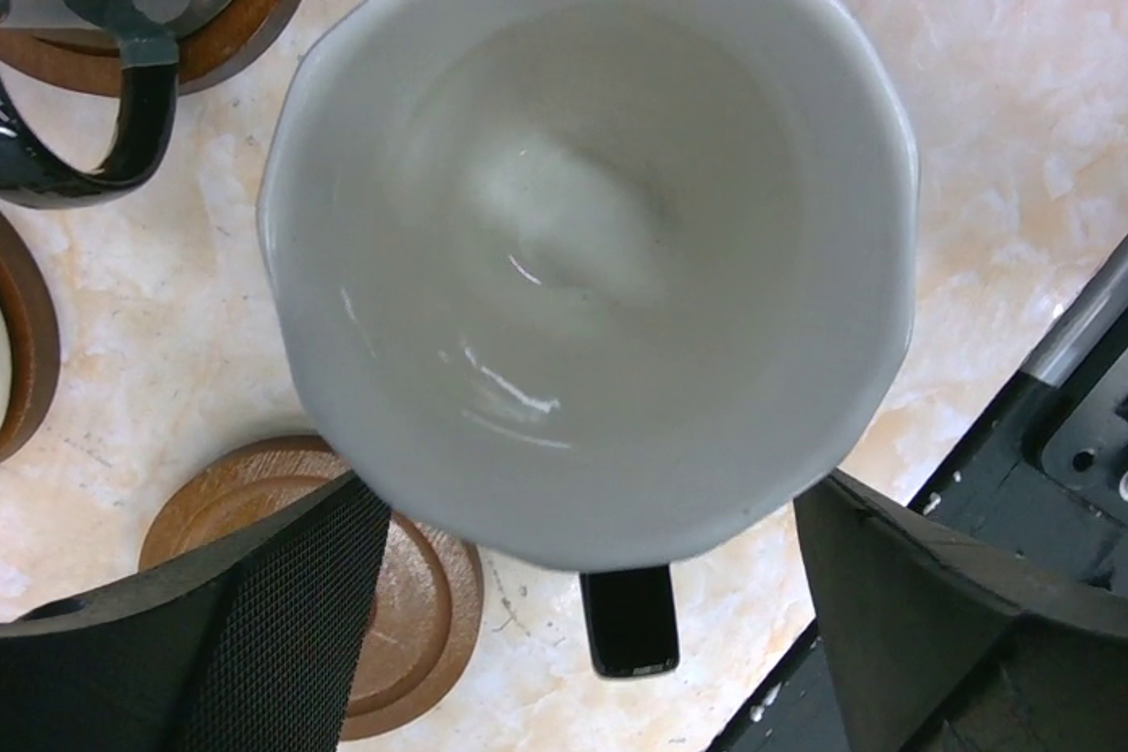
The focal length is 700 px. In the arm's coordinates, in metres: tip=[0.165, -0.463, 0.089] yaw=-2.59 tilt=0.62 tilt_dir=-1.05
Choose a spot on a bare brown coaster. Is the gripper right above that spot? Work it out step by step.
Bare brown coaster: at (425, 610)
Spot straight below the gripper: (587, 393)
Error right in the image ≈ -0.053 m
Error up in the image ≈ -0.072 m
Image right, in the arm's axes = (cos(yaw), sin(yaw)) = (cos(-2.59), sin(-2.59)) = (-0.852, -0.524)
Image up, in the arm's axes = (-sin(yaw), cos(yaw)) = (0.524, -0.852)
Move = error right * image right + error up * image up = -0.053 * (-0.852, -0.524) + (-0.072) * (0.524, -0.852) = (0.007, 0.089) m
Goal = tip + move = (0.165, -0.463) + (0.007, 0.089) = (0.172, -0.374) m
Length of the move = sqrt(0.007^2 + 0.089^2) = 0.089 m
Lined up (within 0.02 m)? 0.089 >= 0.02, so no
